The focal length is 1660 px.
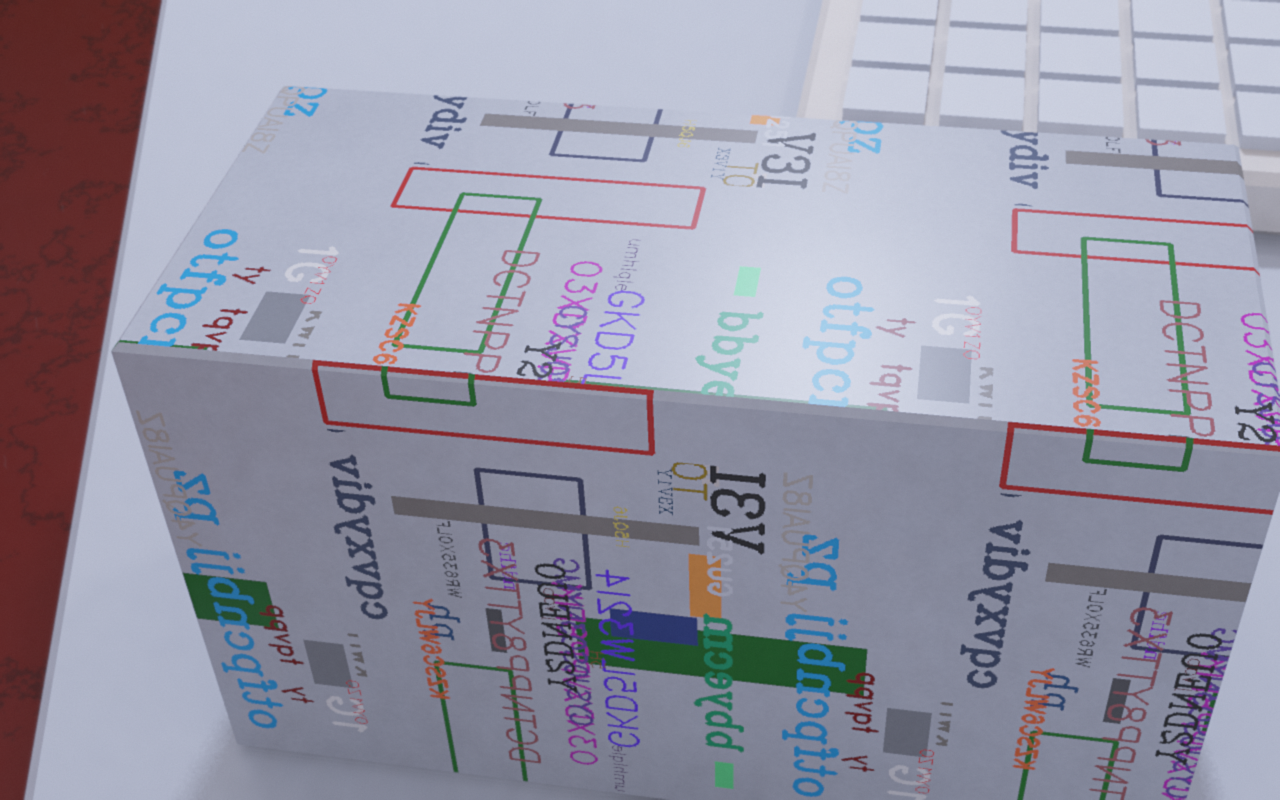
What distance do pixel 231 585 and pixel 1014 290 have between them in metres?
0.104

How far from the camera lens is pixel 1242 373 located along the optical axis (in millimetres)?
177

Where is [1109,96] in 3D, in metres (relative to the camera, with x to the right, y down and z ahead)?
(0.093, -0.060, 0.328)

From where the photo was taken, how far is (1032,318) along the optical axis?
18.5 cm

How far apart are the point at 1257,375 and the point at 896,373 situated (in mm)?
38

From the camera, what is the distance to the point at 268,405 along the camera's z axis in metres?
0.190

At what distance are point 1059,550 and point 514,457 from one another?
62mm

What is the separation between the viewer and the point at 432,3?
403 millimetres

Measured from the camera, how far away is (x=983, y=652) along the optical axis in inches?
7.71

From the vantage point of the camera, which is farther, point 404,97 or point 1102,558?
point 404,97

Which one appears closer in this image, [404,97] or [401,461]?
[401,461]

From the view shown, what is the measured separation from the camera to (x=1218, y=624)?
0.610 feet

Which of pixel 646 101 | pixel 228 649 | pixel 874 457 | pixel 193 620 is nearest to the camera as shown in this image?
pixel 874 457

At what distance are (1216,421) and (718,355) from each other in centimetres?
5.3

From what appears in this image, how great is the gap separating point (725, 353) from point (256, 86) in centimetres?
22.6

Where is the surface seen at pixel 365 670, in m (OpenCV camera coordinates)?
(-0.036, 0.036, 0.220)

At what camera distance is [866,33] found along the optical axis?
350 millimetres

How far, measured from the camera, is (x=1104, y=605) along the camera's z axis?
187 mm

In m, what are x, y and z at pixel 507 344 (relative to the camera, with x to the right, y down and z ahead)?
(-0.015, -0.006, 0.185)

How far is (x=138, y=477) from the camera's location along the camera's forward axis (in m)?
0.280

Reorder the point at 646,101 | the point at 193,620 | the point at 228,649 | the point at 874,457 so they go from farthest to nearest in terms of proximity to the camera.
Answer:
the point at 646,101, the point at 193,620, the point at 228,649, the point at 874,457

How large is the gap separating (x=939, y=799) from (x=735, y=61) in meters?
0.207
